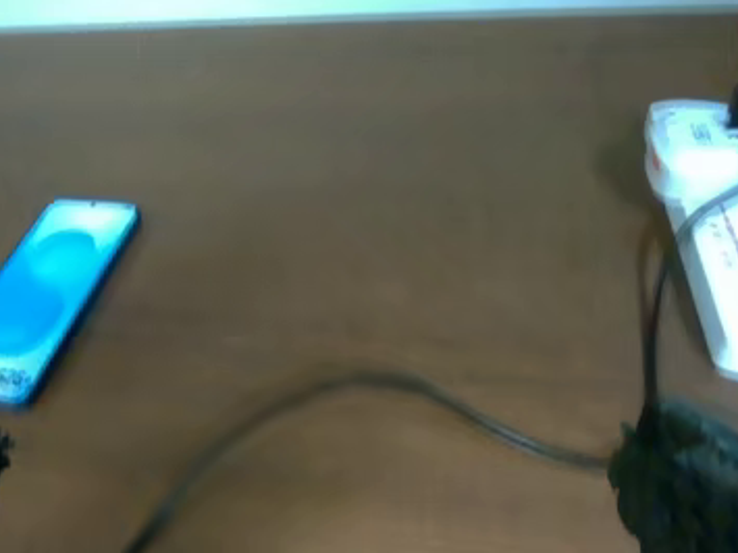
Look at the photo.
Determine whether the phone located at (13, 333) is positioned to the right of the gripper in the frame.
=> Nope.
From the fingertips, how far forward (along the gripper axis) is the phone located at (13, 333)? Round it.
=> 25 cm.
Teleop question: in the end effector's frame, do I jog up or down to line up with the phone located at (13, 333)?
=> Down.
